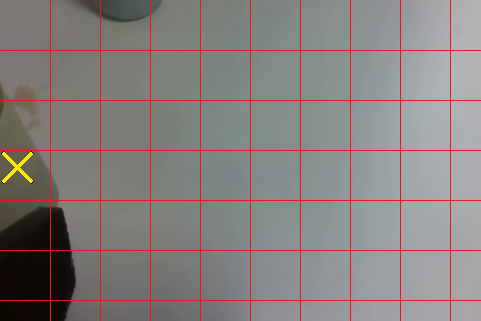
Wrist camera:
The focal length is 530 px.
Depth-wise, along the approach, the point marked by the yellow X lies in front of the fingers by 0.170 meters.
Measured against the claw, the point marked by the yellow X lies left.
